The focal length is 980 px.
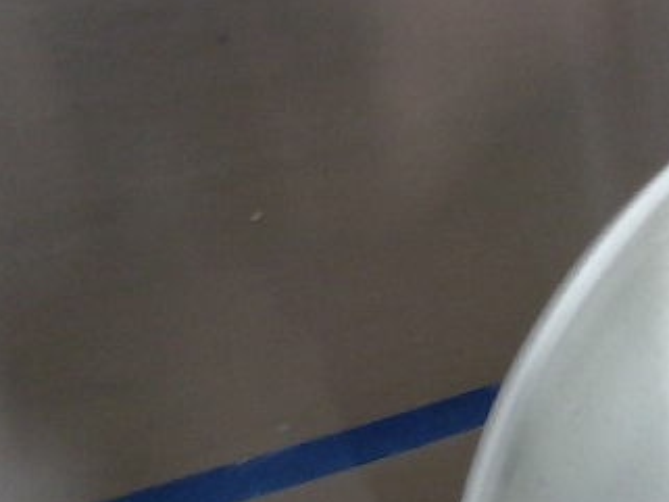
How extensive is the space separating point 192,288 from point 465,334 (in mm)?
70

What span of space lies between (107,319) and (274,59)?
72 mm

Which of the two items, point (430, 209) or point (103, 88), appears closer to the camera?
point (103, 88)

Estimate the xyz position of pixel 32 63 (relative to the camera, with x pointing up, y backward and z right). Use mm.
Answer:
(40, -218, -65)

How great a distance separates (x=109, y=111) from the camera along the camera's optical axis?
0.732 feet

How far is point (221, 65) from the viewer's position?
0.230 meters

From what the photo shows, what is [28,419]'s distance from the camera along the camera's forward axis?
218 mm

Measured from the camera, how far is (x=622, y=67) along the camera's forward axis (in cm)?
25.7

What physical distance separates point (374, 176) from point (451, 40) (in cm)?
3.9

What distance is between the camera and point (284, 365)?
234 mm

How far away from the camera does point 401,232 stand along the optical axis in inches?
9.51

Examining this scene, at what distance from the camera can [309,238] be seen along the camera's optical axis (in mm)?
235

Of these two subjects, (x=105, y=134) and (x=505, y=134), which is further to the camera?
(x=505, y=134)

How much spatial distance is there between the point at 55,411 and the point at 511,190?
0.404ft

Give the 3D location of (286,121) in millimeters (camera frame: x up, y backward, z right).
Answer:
(30, -234, -11)

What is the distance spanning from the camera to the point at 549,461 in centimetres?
17.3

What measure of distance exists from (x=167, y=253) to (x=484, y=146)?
8.3cm

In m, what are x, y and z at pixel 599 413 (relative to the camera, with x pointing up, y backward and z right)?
(-0.030, -0.177, 0.049)

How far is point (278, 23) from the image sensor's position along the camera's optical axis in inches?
9.17
